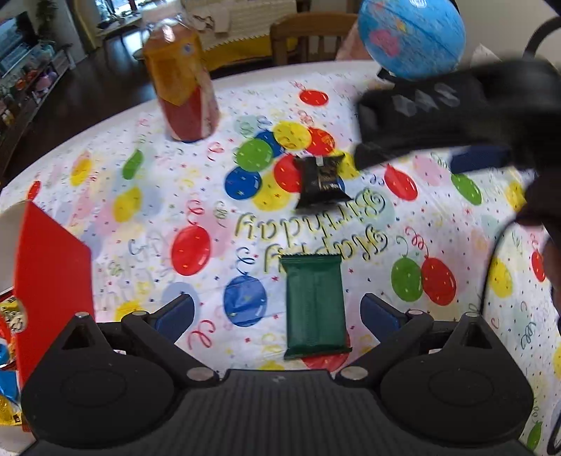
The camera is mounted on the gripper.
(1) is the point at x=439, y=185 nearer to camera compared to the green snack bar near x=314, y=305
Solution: no
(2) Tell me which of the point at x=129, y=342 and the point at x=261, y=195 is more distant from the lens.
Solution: The point at x=261, y=195, I'd say.
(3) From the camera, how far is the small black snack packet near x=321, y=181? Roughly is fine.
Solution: Looks like 240 millimetres.
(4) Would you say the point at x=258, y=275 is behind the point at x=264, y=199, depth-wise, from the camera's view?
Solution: no
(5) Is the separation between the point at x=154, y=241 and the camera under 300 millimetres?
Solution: yes
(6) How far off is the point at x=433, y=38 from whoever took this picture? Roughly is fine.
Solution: Depth: 175 millimetres.
